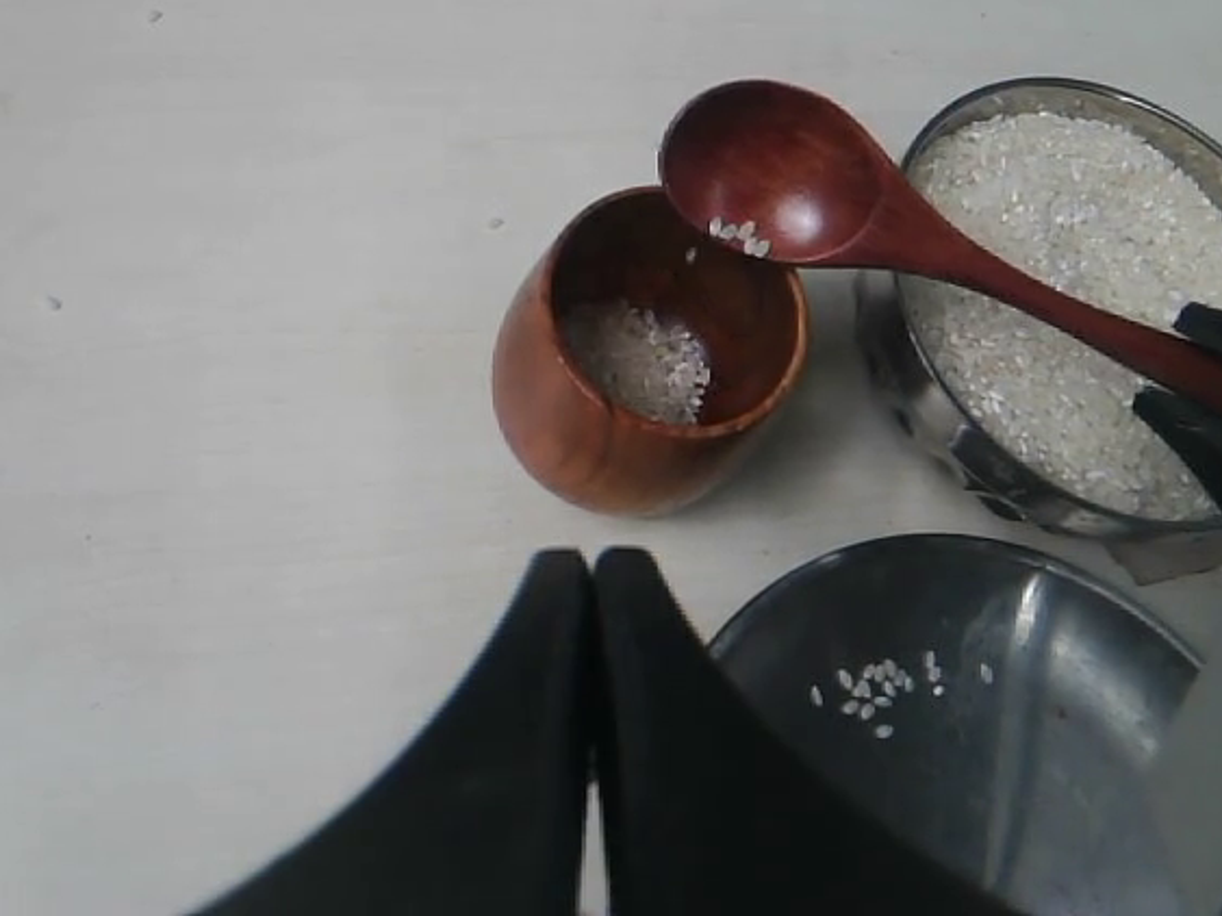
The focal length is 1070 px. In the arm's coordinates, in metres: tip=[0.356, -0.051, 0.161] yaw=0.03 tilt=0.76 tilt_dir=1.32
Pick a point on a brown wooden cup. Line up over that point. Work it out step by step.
Brown wooden cup: pixel (563, 420)
Spot straight below the gripper: (416, 704)
Offset right in the picture: about 0.024 m
Offset up in the picture: about 0.059 m
Picture right, in the arm's axes = (cos(yaw), sin(yaw)) = (cos(0.03), sin(0.03)) = (1.000, 0.030)
Picture up, in the arm's axes = (-sin(yaw), cos(yaw)) = (-0.030, 1.000)
Move = offset right * picture right + offset up * picture up = 0.024 * (1.000, 0.030) + 0.059 * (-0.030, 1.000) = (0.022, 0.060) m
Target = tip + move = (0.356, -0.051) + (0.022, 0.060) = (0.378, 0.009) m
Length of the move = sqrt(0.022^2 + 0.060^2) = 0.064 m
Lined up to begin with (within 0.02 m)? 0.064 >= 0.02, so no
